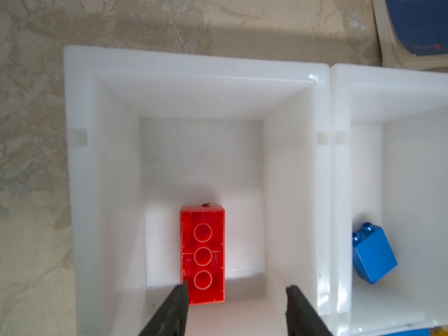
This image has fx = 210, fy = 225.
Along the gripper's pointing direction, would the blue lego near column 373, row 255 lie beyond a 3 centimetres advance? Yes.
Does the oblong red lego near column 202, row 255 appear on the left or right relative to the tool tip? Left.
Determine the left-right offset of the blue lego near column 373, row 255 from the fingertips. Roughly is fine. Right by 12 centimetres.
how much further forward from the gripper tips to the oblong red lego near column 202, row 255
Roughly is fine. 5 centimetres.
